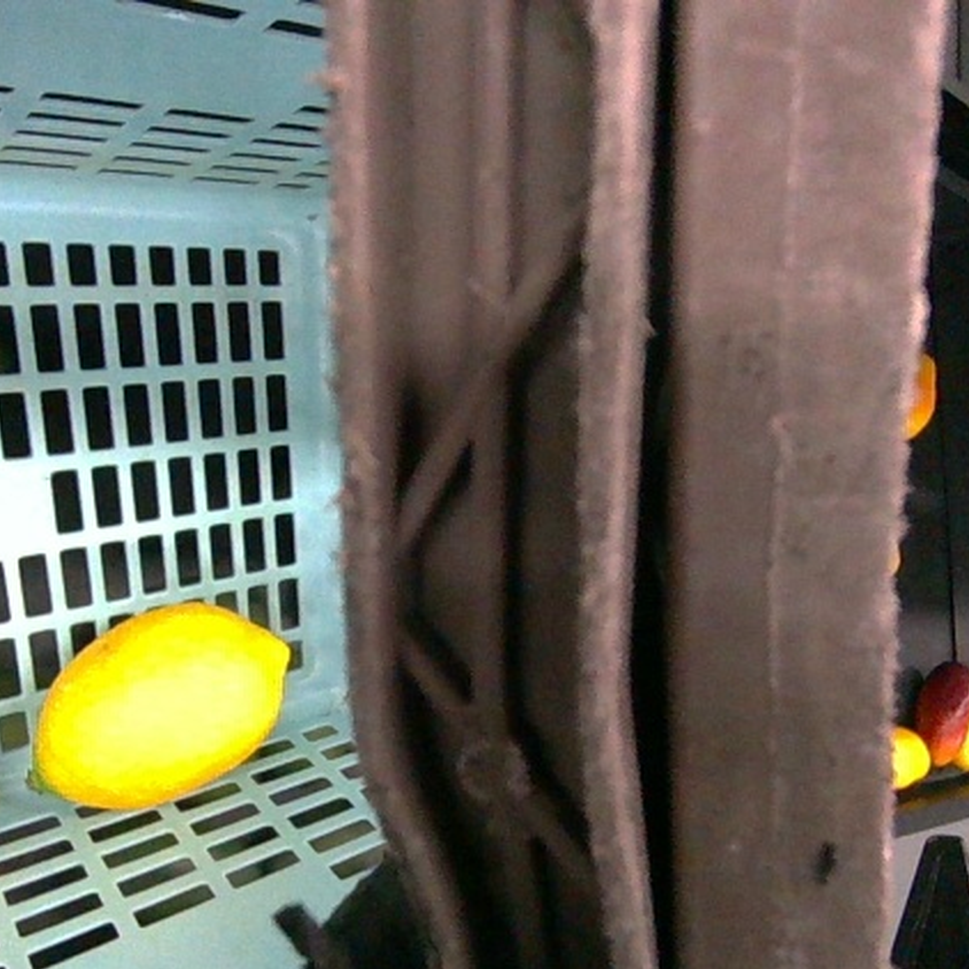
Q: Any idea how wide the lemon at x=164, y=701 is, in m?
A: My estimate is 0.076 m.
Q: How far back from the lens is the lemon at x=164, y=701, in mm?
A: Close to 290 mm.
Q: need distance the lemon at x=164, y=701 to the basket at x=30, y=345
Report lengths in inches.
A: Just about 4.8 in.
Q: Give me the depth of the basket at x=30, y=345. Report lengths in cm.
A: 29.2 cm or so.
